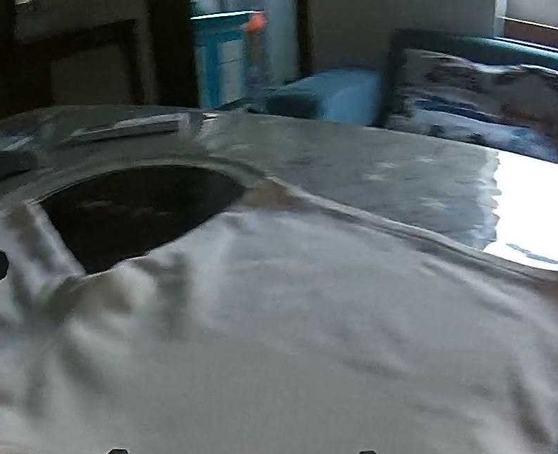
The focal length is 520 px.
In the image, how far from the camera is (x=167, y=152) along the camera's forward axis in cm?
60.1

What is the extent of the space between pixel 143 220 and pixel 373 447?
0.301m

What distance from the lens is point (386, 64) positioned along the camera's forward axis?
1.956 metres

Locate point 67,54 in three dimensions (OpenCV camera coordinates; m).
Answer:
(-1.095, -0.970, 2.530)

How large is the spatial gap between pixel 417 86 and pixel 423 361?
5.529ft

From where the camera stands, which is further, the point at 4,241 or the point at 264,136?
the point at 264,136

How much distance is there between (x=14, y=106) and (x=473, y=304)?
10.849 feet

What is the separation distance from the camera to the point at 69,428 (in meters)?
0.205

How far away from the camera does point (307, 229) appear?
390 mm

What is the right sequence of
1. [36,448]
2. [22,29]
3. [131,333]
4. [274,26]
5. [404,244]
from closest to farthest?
[36,448] → [131,333] → [404,244] → [22,29] → [274,26]

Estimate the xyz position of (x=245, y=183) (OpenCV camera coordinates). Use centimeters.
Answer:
(-3.2, -4.3, 50.0)

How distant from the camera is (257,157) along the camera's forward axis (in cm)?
56.4

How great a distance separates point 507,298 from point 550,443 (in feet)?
0.388

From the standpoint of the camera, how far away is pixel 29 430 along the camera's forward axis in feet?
0.662

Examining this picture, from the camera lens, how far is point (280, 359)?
255 mm

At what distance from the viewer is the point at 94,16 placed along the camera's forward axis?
100.14 inches

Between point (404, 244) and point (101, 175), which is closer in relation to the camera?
point (404, 244)
